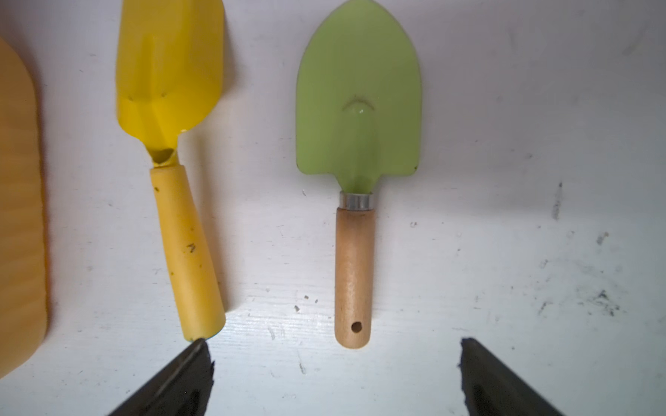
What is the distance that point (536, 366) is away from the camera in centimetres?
16.5

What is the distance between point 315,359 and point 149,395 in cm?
12.6

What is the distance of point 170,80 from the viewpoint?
0.13 metres

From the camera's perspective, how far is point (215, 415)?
18.7 centimetres

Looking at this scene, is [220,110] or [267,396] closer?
[220,110]

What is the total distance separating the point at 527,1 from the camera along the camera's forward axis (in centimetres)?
14.0

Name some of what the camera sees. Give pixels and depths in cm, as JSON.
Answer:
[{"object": "yellow shovel", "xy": [170, 62], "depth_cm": 12.7}, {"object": "wooden handle", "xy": [355, 270], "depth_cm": 14.1}]

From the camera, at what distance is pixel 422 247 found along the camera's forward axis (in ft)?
0.53

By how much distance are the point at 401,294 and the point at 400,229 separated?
4.1 cm

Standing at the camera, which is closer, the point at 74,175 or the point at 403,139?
the point at 403,139

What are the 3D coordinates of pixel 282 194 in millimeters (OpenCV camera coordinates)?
(-32, -8, 162)

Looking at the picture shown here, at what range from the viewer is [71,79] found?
161 millimetres

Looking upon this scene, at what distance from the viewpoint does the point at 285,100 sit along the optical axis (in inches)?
6.08

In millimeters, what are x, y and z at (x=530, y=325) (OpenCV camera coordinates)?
(126, 70, 162)

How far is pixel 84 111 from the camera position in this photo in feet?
0.54

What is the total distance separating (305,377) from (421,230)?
0.413ft

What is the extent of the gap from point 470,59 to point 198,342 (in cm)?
18.6
